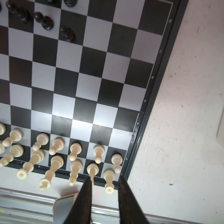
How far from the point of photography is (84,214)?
0.199 feet

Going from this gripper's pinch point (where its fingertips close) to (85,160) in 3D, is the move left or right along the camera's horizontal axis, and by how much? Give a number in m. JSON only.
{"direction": "left", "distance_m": 0.034}

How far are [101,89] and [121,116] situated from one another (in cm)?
4.2

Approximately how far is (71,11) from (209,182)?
31.6 centimetres

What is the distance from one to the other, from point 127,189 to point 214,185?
9.51 inches

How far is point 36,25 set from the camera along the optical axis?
0.130 metres

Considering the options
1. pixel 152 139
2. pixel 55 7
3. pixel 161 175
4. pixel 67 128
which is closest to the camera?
pixel 55 7

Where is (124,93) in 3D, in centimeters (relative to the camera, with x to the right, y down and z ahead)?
(1.5, -2.1, 15.6)

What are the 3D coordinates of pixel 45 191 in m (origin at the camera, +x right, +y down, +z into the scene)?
(-0.126, 0.139, 0.229)

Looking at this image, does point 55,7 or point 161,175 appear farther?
point 161,175

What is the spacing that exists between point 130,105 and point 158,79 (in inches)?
1.71

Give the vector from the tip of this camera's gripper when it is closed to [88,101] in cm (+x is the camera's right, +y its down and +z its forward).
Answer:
(-2.3, -6.2, 6.3)

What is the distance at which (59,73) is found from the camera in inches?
5.71

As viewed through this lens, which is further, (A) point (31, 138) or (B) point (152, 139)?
(B) point (152, 139)

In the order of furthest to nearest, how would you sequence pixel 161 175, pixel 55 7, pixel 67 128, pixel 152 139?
pixel 161 175 > pixel 152 139 > pixel 67 128 > pixel 55 7

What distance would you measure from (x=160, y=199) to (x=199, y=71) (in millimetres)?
216

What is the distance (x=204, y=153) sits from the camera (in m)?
0.211

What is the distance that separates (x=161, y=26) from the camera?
136mm

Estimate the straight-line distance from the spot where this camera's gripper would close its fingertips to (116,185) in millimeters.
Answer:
121

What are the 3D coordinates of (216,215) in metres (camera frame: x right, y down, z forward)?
(0.201, 0.186, 0.256)

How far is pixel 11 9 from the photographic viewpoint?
114 mm

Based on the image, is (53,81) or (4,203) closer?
(53,81)

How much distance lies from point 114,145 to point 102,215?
0.164 metres

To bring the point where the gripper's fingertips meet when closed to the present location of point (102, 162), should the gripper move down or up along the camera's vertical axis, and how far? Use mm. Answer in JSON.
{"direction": "down", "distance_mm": 20}

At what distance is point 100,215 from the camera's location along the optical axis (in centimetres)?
24.8

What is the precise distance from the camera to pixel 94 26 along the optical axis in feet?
0.434

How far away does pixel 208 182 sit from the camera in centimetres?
23.0
